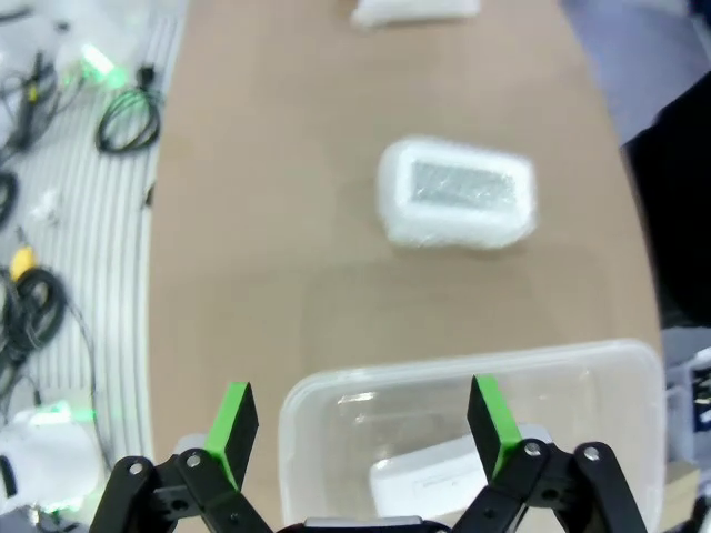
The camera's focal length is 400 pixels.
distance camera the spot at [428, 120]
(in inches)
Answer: 17.7 in
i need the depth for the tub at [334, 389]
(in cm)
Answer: 31.2 cm
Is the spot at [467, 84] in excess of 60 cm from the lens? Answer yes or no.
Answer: no
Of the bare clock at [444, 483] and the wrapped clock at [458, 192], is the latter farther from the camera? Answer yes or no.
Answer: yes
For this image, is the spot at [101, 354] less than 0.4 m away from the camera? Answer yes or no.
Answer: no
